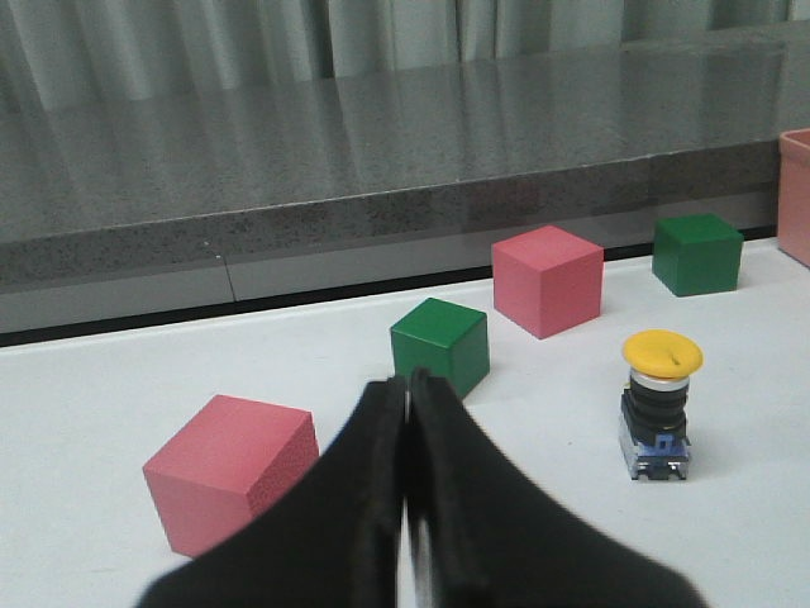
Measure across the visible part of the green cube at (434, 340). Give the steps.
Actual size ≈ 7.2 cm
Edge pixels: (392, 325), (488, 360)
Size in pixels = √((488 − 392)² + (360 − 325)²) = 102 px
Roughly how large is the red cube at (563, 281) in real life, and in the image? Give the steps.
Actual size ≈ 8.1 cm
Edge pixels: (494, 281), (601, 281)
Size in pixels = 601 − 494 = 107 px
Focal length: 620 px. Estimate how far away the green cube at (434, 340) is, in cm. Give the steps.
Distance from the camera = focal length × actual size ÷ size in pixels = 620 × 7.2 ÷ 102 = 43.8 cm
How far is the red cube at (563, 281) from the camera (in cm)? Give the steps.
Distance from the camera = focal length × actual size ÷ size in pixels = 620 × 8.1 ÷ 107 = 46.9 cm
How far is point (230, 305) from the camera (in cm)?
55.6
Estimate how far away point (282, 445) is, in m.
0.305
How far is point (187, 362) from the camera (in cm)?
48.9
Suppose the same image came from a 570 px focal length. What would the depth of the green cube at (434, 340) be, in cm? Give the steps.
Distance from the camera = focal length × actual size ÷ size in pixels = 570 × 7.2 ÷ 102 = 40.2 cm
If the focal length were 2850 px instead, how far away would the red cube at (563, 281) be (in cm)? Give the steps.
Distance from the camera = focal length × actual size ÷ size in pixels = 2850 × 8.1 ÷ 107 = 215.7 cm
